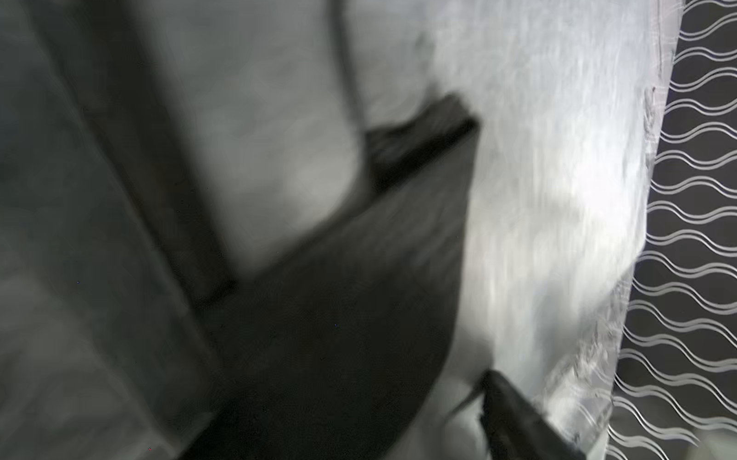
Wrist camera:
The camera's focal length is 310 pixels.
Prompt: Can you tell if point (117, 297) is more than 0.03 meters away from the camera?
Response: Yes.

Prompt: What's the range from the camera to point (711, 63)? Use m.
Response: 0.477

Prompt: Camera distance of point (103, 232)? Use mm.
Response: 65

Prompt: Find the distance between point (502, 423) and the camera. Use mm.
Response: 79

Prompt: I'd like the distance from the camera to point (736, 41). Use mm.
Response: 458

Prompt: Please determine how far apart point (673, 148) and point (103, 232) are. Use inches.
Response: 29.1

